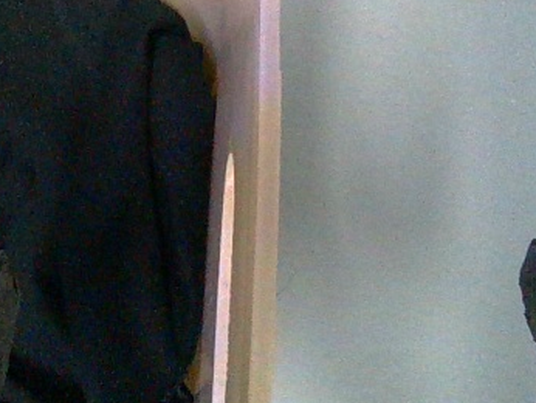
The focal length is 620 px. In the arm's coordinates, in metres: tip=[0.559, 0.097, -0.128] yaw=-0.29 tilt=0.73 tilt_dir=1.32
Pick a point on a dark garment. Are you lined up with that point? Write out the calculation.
Dark garment: pixel (28, 120)
Where the gripper would land if it went straight down: (252, 261)
Offset right in the picture ≈ -0.074 m
Offset up in the picture ≈ 0.047 m
Picture right, in the arm's axes = (cos(yaw), sin(yaw)) = (cos(-0.29), sin(-0.29)) = (0.958, -0.286)
Picture up, in the arm's axes = (-sin(yaw), cos(yaw)) = (0.286, 0.958)
Move = offset right * picture right + offset up * picture up = -0.074 * (0.958, -0.286) + 0.047 * (0.286, 0.958) = (-0.057, 0.066) m
New position = tip + move = (0.559, 0.097) + (-0.057, 0.066) = (0.502, 0.163) m
Distance to move = sqrt((-0.057)^2 + 0.066^2) = 0.087 m
Lined up (within 0.02 m)? 0.087 >= 0.02, so no
